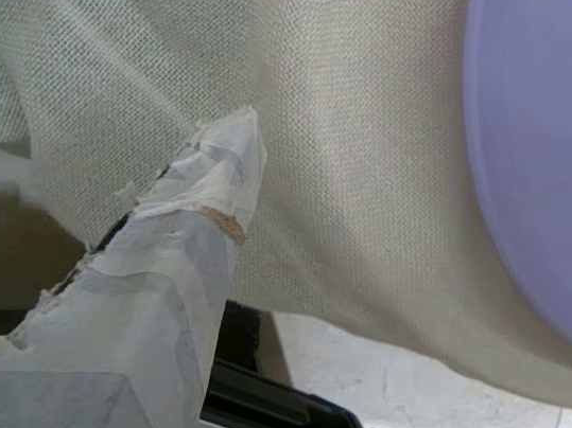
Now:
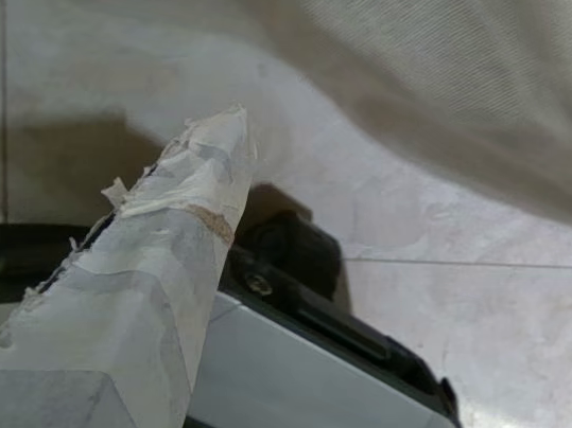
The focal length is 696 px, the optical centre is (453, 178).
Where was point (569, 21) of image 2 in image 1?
[346, 230]
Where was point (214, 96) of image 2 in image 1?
hidden
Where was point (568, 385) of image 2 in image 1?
[512, 400]
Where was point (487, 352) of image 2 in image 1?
[428, 378]
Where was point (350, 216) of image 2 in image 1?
hidden
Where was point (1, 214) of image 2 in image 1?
out of view
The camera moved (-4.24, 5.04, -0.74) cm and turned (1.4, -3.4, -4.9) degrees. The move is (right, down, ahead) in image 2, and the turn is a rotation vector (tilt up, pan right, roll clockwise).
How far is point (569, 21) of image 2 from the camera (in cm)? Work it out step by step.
Match in image 1: (346, 230)
Lens distortion: small
With the camera's turn undone = (346, 230) rotated by (-1.4, 3.4, 4.9) degrees = (383, 239)
Parallax in y = 239 - 21 = 218 px
Pixels from centre = 239 - 178 = 61 px
Depth = (focal length · move down - pixels from centre · move ahead) / parallax = (696 · 5.04 - 61 · (-0.74)) / 218 = (3507.84 - (-45.14)) / 218 = 3552.98 / 218 = 16.3 cm
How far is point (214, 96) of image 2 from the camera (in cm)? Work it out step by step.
Match in image 1: hidden, so can't triangulate
Depth by eye ≈ 61.9 cm
